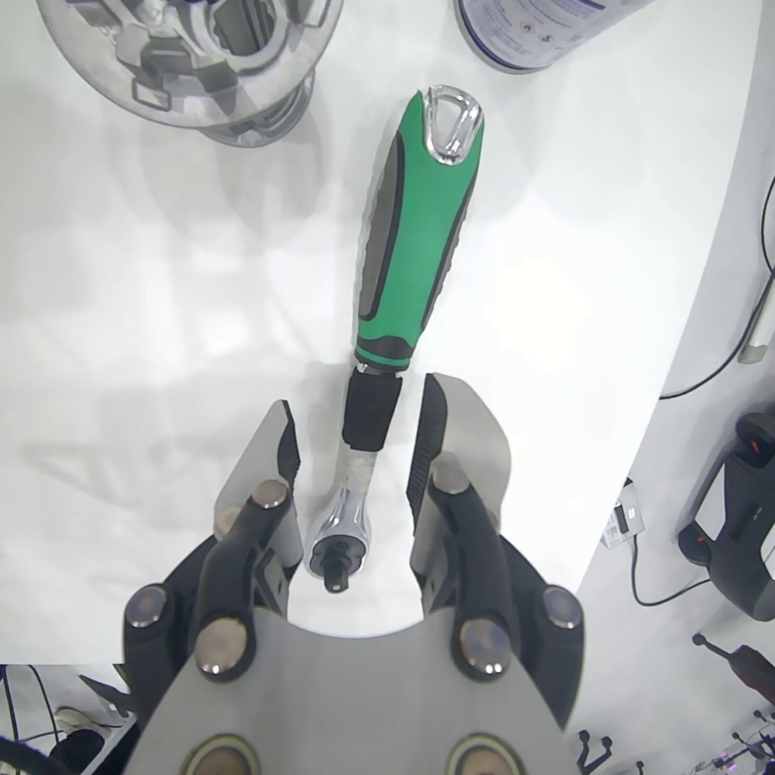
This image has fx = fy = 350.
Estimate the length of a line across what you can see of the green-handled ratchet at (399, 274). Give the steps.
Physical size ~ 19.8 cm
Edge pixels: (314, 571), (454, 87)
Apparent size = sqrt((454 - 314)**2 + (571 - 87)**2) = 504 px
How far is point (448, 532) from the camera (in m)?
0.076
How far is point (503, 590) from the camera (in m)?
0.066
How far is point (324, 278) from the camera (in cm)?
13.6
